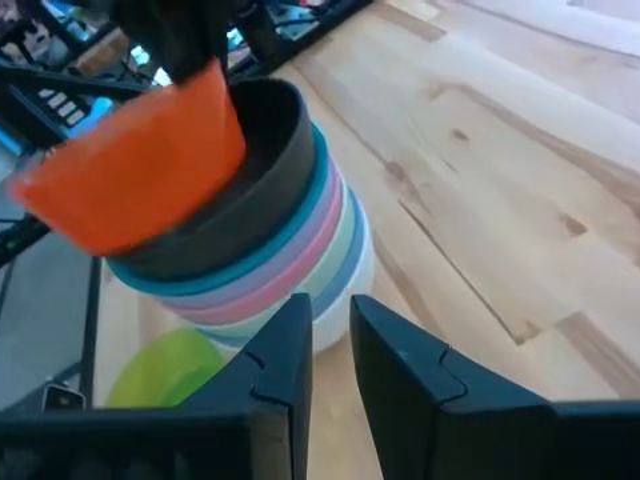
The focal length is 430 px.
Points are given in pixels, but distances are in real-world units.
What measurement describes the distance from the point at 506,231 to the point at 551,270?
0.046 meters

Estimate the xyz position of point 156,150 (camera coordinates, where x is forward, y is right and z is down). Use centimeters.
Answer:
(18.9, -7.2, -4.0)

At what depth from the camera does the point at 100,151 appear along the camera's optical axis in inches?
7.00

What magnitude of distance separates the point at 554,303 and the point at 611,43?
0.881 ft

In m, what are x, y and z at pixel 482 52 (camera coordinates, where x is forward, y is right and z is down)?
(0.479, 0.175, -0.203)

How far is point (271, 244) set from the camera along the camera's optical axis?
8.88 inches

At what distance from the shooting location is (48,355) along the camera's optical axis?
199.0cm

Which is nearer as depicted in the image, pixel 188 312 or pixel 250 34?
pixel 188 312

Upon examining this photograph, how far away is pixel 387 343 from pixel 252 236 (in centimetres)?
14.6

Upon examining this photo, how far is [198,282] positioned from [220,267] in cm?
1.5

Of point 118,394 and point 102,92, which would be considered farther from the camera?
point 102,92

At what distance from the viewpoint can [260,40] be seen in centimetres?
66.9

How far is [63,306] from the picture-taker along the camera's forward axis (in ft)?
7.213

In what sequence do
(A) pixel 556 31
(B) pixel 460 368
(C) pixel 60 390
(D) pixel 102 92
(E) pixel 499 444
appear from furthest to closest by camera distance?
(D) pixel 102 92, (A) pixel 556 31, (C) pixel 60 390, (B) pixel 460 368, (E) pixel 499 444

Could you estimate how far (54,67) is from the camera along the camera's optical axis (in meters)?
1.608

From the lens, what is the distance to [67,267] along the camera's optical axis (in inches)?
95.79

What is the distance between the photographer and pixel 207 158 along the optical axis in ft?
0.677
